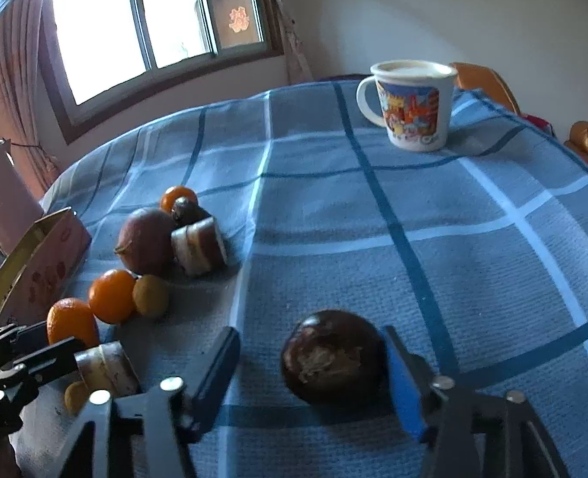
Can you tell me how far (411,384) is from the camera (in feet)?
0.219

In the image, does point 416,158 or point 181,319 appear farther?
point 416,158

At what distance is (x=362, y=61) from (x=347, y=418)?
2.591 meters

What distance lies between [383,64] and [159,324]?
1.126 ft

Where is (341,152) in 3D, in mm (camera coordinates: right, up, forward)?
(52, 97, 283)

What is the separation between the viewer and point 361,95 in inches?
11.75

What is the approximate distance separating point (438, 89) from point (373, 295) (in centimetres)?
22.1

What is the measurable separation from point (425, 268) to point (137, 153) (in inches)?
17.35

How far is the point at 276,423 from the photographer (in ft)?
0.309

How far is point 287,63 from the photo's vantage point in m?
2.015

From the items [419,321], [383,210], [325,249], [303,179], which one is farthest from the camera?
[303,179]

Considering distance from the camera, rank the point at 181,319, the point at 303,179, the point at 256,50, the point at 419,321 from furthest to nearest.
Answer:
the point at 256,50 → the point at 303,179 → the point at 181,319 → the point at 419,321

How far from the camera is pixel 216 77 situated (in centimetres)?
149.0

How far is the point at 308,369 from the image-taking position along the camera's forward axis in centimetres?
9.0

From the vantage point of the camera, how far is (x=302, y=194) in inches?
8.91

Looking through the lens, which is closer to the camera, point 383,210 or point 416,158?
point 383,210

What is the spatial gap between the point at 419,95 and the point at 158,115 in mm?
1458

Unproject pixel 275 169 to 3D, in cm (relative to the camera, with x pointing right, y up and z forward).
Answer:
(-1.9, 7.2, 26.5)

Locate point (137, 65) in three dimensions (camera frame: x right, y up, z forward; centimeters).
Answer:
(-89.9, 101.8, 107.7)

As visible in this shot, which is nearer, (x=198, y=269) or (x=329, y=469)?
(x=329, y=469)

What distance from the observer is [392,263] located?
0.504ft

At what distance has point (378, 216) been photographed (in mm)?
190

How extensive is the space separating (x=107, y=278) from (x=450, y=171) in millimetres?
299
